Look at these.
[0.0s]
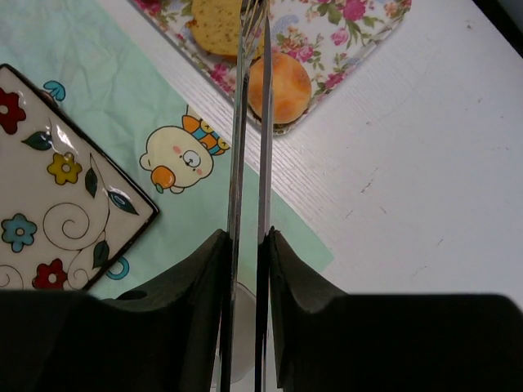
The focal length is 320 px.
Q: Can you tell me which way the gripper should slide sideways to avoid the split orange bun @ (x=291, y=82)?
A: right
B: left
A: B
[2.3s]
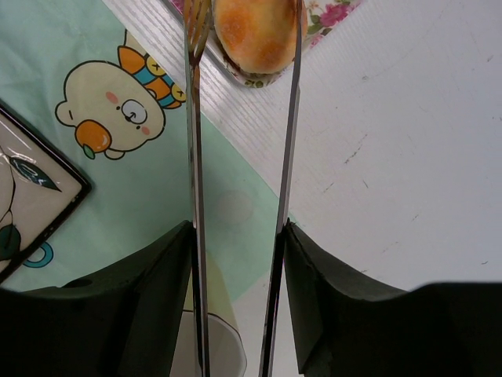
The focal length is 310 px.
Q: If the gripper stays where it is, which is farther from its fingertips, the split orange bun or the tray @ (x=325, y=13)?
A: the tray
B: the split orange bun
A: A
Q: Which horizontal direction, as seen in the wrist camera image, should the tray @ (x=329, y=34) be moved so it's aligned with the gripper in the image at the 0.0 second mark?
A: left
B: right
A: A
